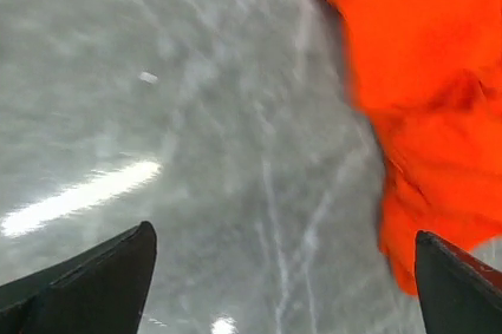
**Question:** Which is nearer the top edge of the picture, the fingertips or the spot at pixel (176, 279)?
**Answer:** The fingertips.

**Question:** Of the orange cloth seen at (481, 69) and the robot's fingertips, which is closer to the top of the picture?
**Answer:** The orange cloth seen at (481, 69).

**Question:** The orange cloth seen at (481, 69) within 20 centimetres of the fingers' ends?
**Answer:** No.

